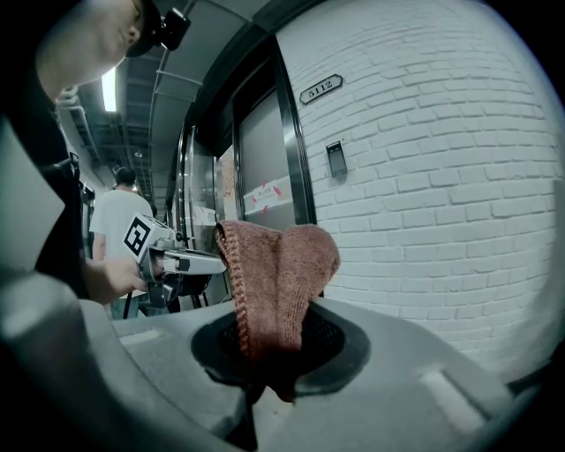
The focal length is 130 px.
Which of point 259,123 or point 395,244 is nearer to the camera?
point 395,244

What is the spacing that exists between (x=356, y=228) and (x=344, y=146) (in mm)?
358

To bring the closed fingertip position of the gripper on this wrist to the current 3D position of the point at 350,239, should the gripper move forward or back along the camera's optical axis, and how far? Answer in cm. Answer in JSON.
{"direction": "forward", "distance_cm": 42.6}

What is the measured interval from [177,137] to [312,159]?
9.747ft

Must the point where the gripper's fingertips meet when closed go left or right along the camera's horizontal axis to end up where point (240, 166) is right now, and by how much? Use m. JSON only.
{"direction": "left", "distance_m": 0.478}

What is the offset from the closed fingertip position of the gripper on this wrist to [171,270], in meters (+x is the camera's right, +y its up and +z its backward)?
(-0.174, -0.022, -0.065)

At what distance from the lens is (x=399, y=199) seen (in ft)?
1.297

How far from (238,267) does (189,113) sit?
2.827 metres

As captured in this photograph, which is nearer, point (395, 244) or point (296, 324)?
point (296, 324)

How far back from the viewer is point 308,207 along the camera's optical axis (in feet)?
2.035

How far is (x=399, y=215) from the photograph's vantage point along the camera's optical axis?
40.0cm

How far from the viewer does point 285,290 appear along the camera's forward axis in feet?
0.223

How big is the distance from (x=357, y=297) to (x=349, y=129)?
2.482 ft

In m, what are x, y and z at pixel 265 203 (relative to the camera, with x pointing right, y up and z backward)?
(-0.162, 0.185, -1.173)

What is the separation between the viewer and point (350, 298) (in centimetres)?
53.2

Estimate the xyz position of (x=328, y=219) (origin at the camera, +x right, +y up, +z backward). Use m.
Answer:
(0.208, 0.022, -0.592)

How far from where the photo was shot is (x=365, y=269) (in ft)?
1.617

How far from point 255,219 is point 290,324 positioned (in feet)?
4.144

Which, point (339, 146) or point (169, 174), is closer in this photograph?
point (339, 146)

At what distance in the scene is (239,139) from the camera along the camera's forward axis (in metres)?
1.390

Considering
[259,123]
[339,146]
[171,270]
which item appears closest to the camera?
[171,270]

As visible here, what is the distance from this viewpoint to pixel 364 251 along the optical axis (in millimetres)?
495

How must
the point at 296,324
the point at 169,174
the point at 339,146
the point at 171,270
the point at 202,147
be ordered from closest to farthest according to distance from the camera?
the point at 296,324, the point at 171,270, the point at 339,146, the point at 202,147, the point at 169,174

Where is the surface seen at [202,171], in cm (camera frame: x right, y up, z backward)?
(-139.3, 90.5, -200.9)

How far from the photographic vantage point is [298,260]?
7.3 cm

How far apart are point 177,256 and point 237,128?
5.677 ft

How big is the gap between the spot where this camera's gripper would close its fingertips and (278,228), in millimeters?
987
